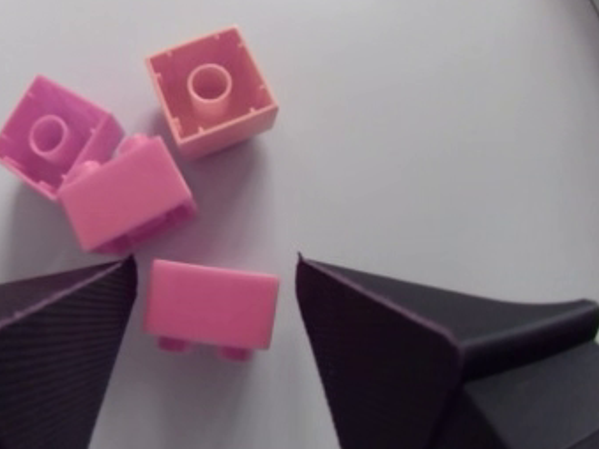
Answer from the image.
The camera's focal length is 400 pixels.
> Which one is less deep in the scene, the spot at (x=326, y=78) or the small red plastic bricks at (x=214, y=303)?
the small red plastic bricks at (x=214, y=303)
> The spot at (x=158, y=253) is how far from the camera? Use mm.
123 mm
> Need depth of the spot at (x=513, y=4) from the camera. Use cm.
17 cm
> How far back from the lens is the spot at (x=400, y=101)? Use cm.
15 cm
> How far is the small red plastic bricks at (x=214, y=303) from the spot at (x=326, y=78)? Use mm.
91 mm
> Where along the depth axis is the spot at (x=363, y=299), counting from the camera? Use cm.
8 cm
